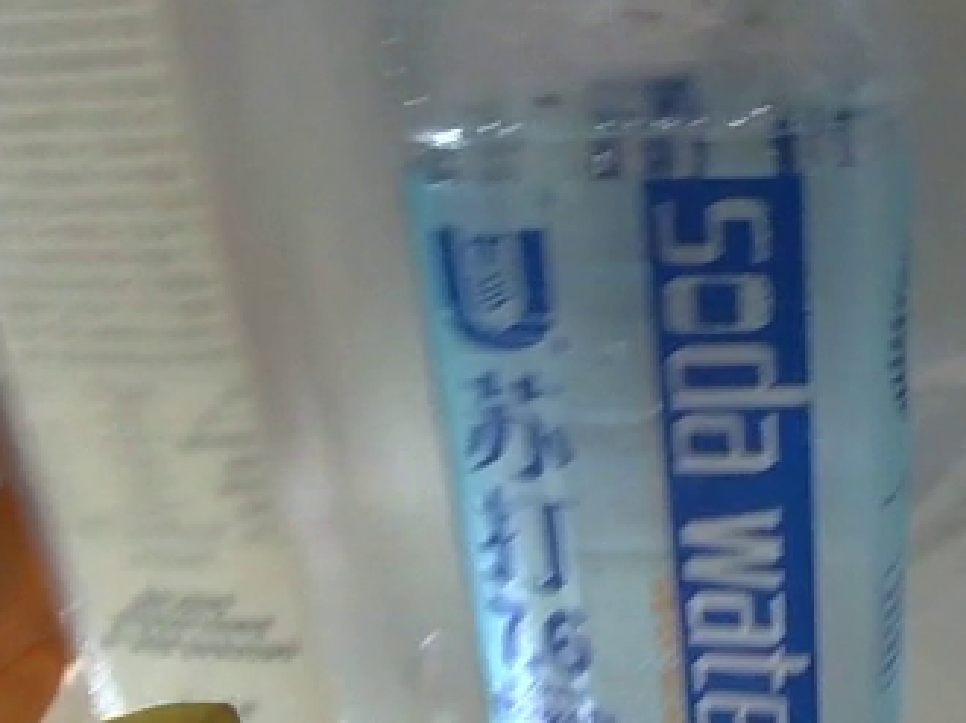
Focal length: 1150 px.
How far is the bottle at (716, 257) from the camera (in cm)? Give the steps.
Real span: about 5.2 cm
Edge pixels: (422, 296), (909, 232)
Apparent span = sqrt((909 - 422)^2 + (296 - 232)^2) = 491 px
Depth = focal length * real span / apparent span = 1150 * 5.2 / 491 = 12.2 cm
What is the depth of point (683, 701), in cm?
13.5
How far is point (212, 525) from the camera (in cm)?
14.1
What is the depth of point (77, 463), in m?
0.141
